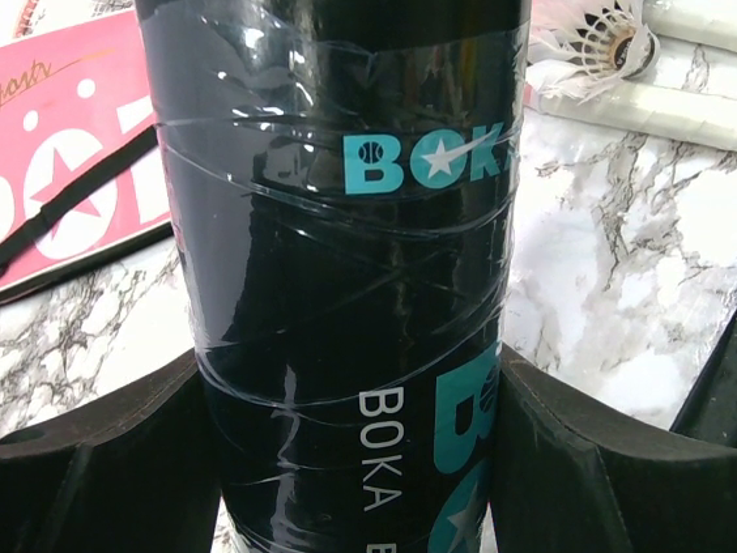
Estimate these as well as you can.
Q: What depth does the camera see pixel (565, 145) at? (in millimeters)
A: 308 millimeters.
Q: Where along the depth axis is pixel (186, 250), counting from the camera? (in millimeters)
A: 91 millimeters.
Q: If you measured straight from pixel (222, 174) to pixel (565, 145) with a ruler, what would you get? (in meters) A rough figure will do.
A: 0.28 meters.
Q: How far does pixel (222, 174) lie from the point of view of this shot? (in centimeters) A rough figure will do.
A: 8 centimeters.
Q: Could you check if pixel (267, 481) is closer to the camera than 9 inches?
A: Yes.
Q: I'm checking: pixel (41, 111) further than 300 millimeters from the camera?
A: Yes.
